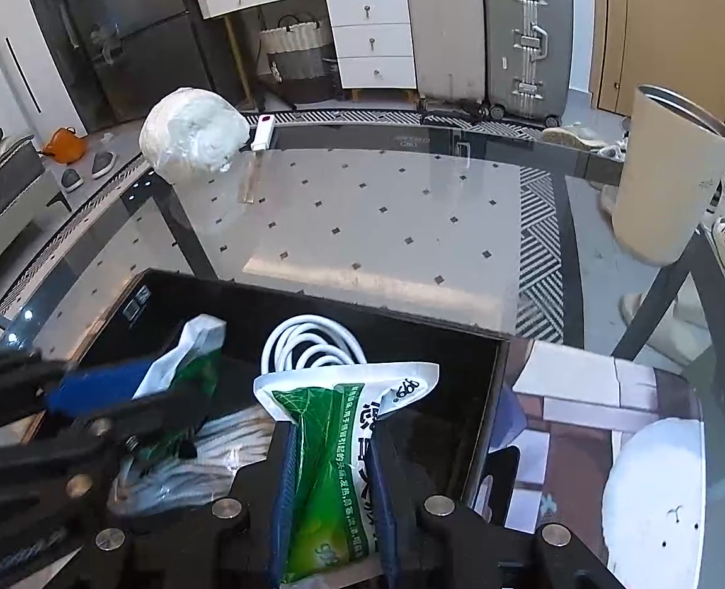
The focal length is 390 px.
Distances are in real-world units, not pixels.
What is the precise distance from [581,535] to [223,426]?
0.17m

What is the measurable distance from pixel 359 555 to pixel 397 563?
0.129 ft

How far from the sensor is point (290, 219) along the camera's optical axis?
1.042ft

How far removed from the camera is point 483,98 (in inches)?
55.52

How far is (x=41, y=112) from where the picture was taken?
6.491 feet

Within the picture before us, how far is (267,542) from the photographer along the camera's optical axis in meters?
0.07

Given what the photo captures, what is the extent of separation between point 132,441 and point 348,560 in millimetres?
78

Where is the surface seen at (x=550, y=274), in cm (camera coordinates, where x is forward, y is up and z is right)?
(24.9, 1.7, 13.2)

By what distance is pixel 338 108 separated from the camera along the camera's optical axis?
1.65 meters

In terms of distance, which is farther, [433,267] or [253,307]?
[433,267]

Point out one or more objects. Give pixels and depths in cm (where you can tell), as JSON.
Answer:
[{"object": "bagged white rope", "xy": [218, 440]}, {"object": "beige bin", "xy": [671, 181]}, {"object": "small white remote", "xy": [263, 133], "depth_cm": 43.7}, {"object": "coiled white cable", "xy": [312, 344]}]

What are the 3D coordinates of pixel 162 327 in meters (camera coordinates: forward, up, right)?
(0.186, -0.015, -0.106)

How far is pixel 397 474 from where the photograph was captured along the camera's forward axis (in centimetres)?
9.1

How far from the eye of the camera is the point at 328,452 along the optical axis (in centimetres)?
10.7

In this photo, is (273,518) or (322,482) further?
(322,482)

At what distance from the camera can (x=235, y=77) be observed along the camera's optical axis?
1748mm

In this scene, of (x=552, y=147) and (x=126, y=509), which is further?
(x=552, y=147)

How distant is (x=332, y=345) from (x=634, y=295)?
0.740 ft
